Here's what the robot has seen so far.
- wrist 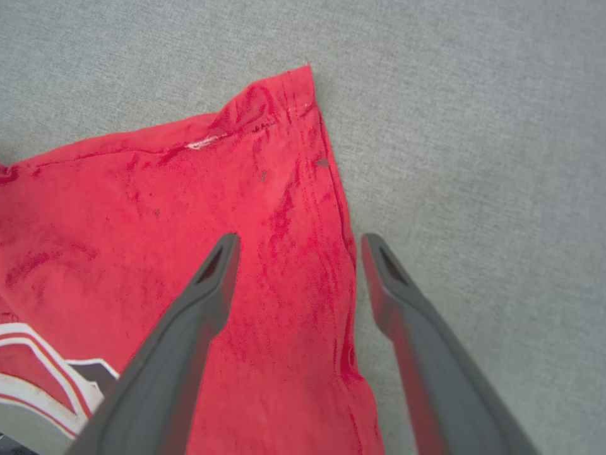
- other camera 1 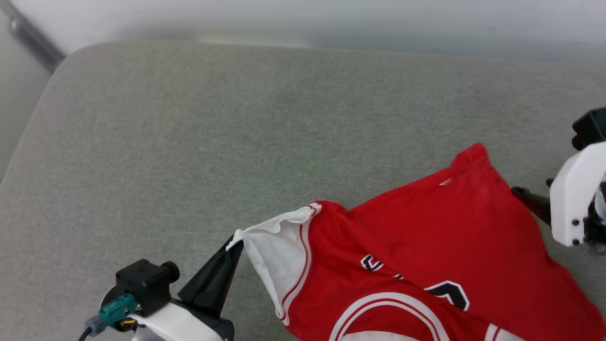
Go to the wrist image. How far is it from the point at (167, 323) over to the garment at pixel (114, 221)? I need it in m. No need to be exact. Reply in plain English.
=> Just about 0.15m.
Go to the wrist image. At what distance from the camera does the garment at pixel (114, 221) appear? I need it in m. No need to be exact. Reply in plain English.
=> I'd say 0.19m.
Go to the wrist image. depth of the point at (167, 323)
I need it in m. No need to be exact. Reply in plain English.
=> The point at (167, 323) sits about 0.07m away.
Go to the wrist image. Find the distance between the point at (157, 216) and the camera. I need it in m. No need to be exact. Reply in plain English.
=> It's 0.19m away.
